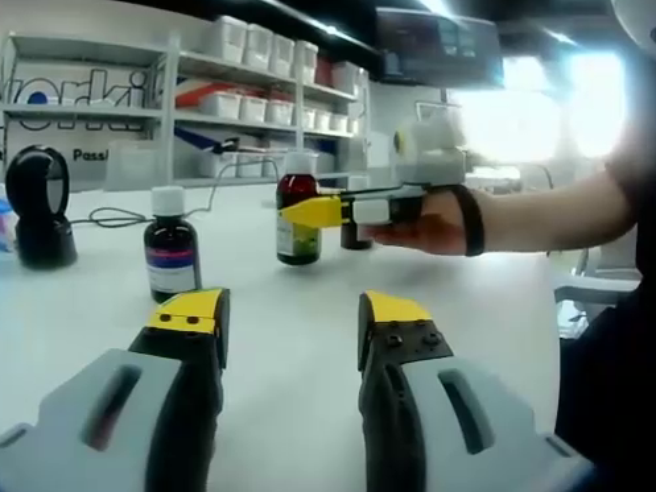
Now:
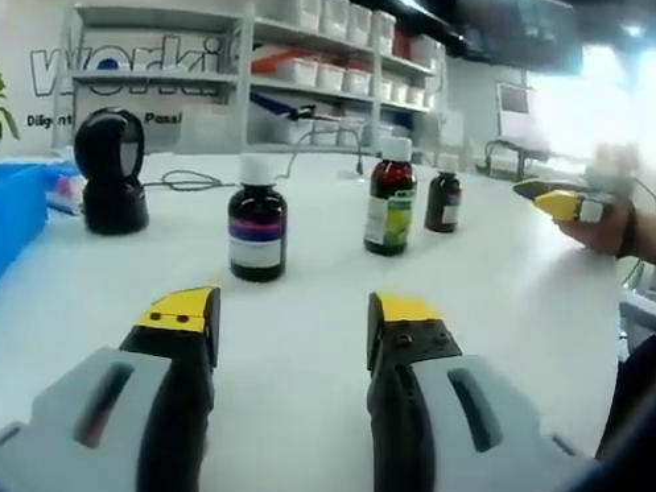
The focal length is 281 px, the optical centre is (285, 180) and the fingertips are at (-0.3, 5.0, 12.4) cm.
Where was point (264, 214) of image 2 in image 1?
[175, 242]
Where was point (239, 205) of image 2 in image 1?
[153, 235]
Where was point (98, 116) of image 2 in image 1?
[26, 154]
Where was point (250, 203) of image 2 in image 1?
[162, 233]
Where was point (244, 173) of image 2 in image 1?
[156, 205]
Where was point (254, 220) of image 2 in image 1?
[167, 249]
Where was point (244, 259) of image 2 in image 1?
[163, 285]
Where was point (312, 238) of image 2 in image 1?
[231, 263]
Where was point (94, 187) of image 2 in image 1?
[25, 224]
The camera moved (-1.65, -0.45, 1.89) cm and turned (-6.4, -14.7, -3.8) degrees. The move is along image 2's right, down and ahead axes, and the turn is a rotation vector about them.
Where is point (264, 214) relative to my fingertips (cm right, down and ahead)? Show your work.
In image 1: (175, 242)
Lens distortion: too large to triangulate
Estimated depth ≈ 20.2 cm
Right of the camera = (x - centre x) · depth / focal length = (264 - 285) · 20.2 / 281 = -1.5 cm
Down from the camera = (y - centre y) · depth / focal length = (214 - 180) · 20.2 / 281 = 2.4 cm
From the fingertips = (right, down, depth) - fingertips = (-1.5, 2.4, 20.2) - (-0.3, 5.0, 12.4) = (-1.2, -2.6, 7.8) cm
Between the fingers? no
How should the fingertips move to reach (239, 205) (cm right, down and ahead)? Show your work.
In image 1: (153, 235)
Lens distortion: too large to triangulate
Estimated depth ≈ 20.6 cm
Right of the camera = (x - centre x) · depth / focal length = (239 - 285) · 20.6 / 281 = -3.4 cm
Down from the camera = (y - centre y) · depth / focal length = (205 - 180) · 20.6 / 281 = 1.8 cm
From the fingertips = (right, down, depth) - fingertips = (-3.4, 1.8, 20.6) - (-0.3, 5.0, 12.4) = (-3.1, -3.2, 8.2) cm
Between the fingers? no
